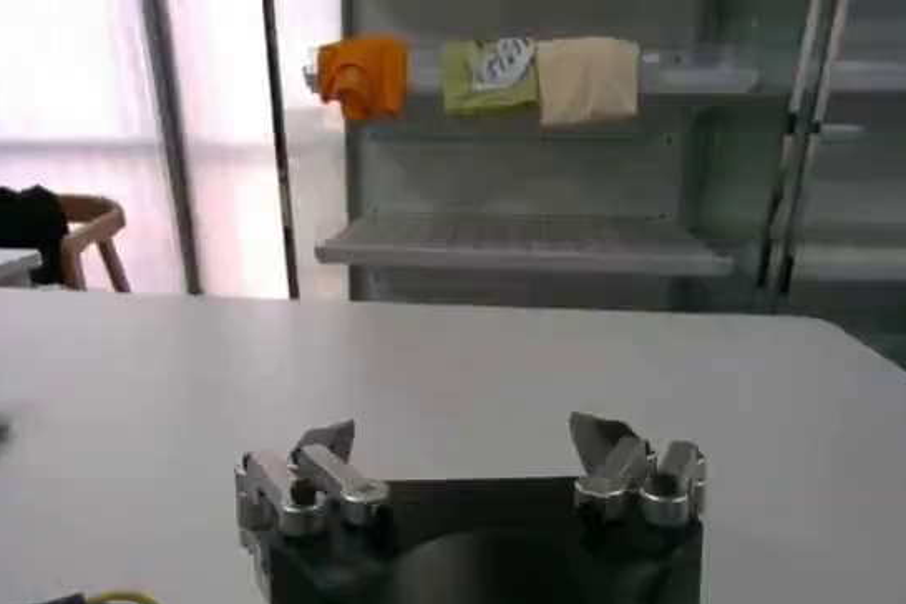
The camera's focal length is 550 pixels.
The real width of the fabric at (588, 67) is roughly 0.19 meters.
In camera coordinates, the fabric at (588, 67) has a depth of 1.06 meters.
